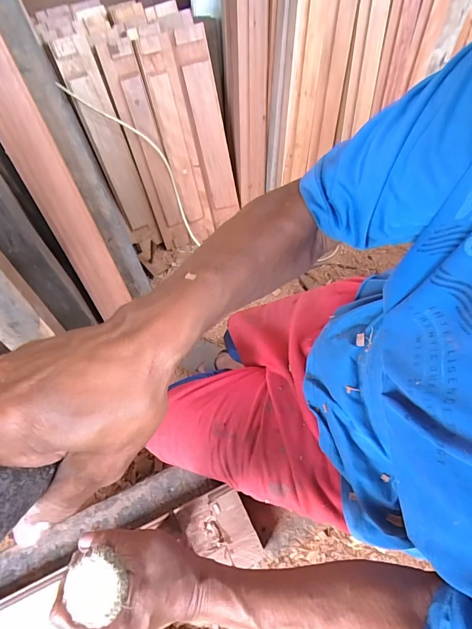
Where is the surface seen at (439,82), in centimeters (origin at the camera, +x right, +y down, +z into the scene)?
(13.3, -15.2, 24.0)

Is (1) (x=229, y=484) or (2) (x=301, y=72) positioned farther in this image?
(2) (x=301, y=72)

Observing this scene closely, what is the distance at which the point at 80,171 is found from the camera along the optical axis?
94.4cm

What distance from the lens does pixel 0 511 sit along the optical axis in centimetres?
17.3

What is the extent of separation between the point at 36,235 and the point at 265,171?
970mm

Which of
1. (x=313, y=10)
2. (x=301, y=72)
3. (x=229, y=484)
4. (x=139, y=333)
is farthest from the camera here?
(x=301, y=72)

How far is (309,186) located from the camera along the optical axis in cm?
30.7

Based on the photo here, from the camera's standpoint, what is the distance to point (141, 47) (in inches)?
39.86

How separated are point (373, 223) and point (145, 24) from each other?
109.3 cm

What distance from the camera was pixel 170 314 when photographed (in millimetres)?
225

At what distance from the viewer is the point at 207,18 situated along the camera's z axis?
124.3 cm

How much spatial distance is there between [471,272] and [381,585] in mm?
284

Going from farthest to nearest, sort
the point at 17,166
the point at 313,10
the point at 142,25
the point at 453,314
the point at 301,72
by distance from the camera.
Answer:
the point at 301,72 → the point at 313,10 → the point at 142,25 → the point at 17,166 → the point at 453,314

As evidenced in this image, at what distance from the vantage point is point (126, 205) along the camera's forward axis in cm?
128.3

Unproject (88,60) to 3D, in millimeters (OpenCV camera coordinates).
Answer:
(-394, -681, 983)

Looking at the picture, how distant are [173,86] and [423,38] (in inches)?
35.92

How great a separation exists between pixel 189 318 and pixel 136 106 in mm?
1101

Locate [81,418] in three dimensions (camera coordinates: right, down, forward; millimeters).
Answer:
(-76, 51, 181)

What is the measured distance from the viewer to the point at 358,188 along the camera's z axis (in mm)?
276

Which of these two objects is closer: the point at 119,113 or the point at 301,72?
the point at 119,113

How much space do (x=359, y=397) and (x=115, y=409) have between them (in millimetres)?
332

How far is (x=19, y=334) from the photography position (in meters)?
0.870

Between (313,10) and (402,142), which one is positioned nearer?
(402,142)
